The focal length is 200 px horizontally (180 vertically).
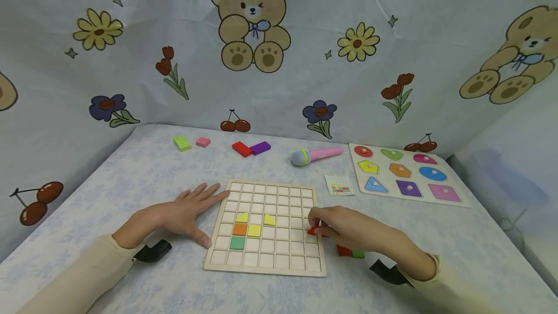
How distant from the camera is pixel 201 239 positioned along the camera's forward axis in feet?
1.288

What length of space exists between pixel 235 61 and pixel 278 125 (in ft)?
0.776

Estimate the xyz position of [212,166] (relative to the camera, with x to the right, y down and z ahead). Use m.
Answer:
(-0.173, 0.029, 0.554)

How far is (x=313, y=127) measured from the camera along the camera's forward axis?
2.140 ft

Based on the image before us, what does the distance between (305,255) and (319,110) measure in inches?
16.67

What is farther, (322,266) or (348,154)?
(348,154)

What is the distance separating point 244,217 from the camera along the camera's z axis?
1.466ft

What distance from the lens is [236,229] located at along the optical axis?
0.423 m

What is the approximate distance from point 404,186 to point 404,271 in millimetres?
309

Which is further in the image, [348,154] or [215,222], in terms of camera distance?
[348,154]

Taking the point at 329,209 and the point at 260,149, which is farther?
the point at 260,149

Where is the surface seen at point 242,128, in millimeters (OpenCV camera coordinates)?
(-113, -106, 681)

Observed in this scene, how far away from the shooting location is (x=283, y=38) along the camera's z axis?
488mm

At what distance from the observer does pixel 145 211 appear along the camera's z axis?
33.6cm

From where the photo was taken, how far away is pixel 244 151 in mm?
602

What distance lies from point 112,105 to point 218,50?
12.79 inches

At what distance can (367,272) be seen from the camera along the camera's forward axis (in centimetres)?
38.6

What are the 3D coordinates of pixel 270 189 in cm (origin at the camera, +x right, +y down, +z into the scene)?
(-1.5, 9.1, 51.1)

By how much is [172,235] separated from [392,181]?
56.1cm

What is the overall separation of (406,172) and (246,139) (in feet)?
1.607

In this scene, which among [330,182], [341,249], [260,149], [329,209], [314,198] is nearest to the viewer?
[329,209]

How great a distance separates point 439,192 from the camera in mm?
551

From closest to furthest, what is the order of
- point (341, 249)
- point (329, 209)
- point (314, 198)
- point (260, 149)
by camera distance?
1. point (329, 209)
2. point (341, 249)
3. point (314, 198)
4. point (260, 149)
